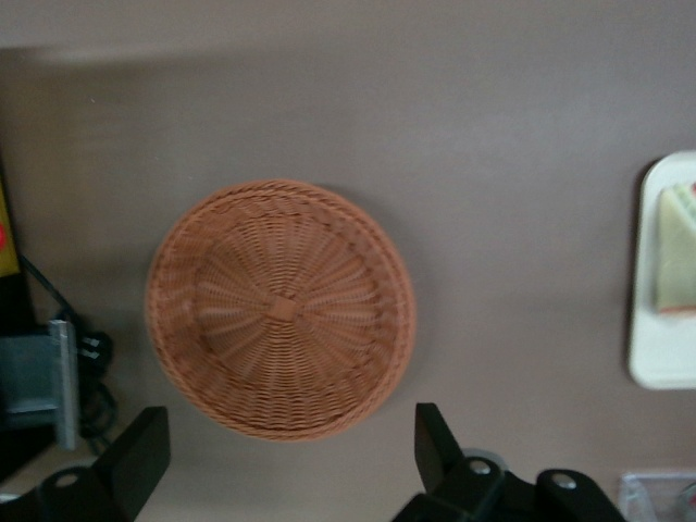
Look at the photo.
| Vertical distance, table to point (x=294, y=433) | 0.054 m. |
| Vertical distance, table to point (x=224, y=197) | 0.057 m. |
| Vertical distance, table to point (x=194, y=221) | 0.057 m. |
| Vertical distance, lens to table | 0.482 m. |
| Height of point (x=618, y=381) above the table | 0.000 m. |
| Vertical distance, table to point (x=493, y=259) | 0.000 m. |
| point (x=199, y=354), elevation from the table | 0.022 m. |
